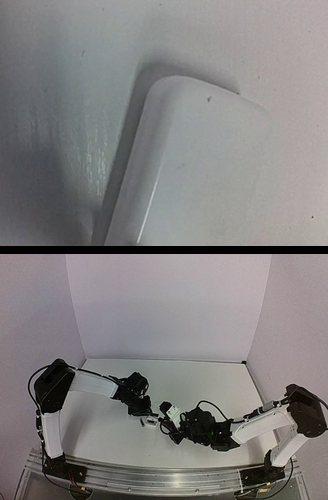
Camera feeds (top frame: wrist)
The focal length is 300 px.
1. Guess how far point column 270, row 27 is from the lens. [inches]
That's 5.3 inches.
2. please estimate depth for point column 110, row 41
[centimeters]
9.0 centimeters from the camera.
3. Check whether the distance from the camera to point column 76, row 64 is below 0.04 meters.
Nope.
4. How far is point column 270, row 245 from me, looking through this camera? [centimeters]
Roughly 17.2 centimeters.
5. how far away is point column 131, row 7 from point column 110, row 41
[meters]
Straight line: 0.014 meters.
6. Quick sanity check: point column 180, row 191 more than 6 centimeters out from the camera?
Yep.
